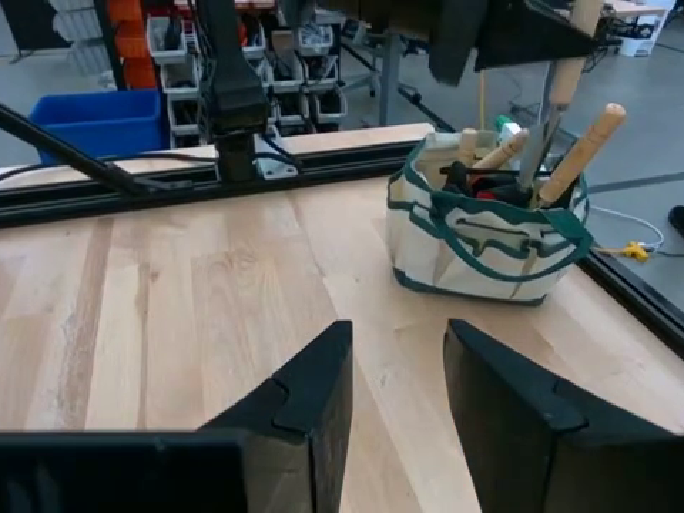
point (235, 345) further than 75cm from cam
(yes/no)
No.
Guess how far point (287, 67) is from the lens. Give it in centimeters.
219.9cm.
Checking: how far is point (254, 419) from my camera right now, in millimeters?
61mm.
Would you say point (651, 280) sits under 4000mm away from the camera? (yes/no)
Yes.
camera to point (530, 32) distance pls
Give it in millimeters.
300mm.
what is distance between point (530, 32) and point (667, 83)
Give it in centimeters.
464.0cm.
